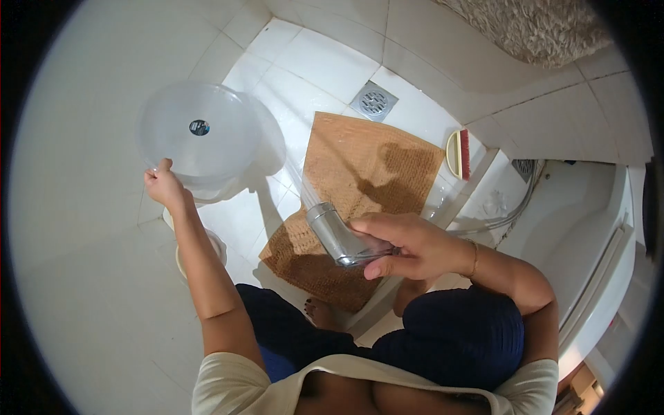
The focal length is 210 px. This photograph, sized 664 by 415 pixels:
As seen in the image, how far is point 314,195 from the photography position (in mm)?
573

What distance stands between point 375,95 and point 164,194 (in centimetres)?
55.8

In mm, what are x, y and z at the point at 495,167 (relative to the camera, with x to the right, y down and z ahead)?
(444, -116, 452)

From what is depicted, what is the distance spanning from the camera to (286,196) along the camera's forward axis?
0.622 meters

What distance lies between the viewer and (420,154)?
1.740ft

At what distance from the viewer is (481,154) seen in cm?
49.9

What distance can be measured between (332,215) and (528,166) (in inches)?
27.74

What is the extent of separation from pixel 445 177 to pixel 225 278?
1.903 feet

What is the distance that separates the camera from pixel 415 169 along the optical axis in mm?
540

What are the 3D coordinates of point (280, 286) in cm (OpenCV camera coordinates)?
(-17.9, 25.2, 66.2)

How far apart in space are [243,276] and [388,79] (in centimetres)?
79.9

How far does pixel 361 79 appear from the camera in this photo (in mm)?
524

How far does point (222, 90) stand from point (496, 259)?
66.5 centimetres

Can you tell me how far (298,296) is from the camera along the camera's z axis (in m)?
0.660

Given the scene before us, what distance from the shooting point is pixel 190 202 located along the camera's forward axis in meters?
0.302

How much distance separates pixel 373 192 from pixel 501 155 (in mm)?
393

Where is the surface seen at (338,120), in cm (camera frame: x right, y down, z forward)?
(1.2, -24.7, 54.9)

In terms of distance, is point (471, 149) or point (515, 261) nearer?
point (515, 261)

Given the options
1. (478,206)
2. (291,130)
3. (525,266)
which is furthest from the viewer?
(291,130)

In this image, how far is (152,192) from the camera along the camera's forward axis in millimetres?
268

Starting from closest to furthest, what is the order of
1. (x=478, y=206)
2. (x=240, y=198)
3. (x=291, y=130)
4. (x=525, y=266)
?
1. (x=525, y=266)
2. (x=478, y=206)
3. (x=291, y=130)
4. (x=240, y=198)

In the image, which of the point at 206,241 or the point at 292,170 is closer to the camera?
the point at 206,241
